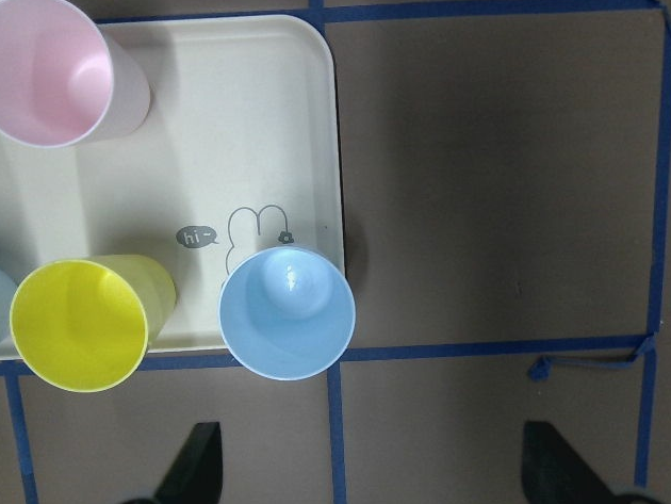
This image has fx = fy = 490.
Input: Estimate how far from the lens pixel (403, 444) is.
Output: About 38.2 centimetres
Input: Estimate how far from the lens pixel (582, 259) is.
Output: About 35.9 centimetres
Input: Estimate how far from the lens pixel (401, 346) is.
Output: About 36.9 centimetres
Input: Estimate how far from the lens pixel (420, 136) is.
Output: About 34.3 centimetres
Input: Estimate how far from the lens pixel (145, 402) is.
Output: About 37.4 centimetres
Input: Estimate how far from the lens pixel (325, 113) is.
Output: About 33.7 centimetres
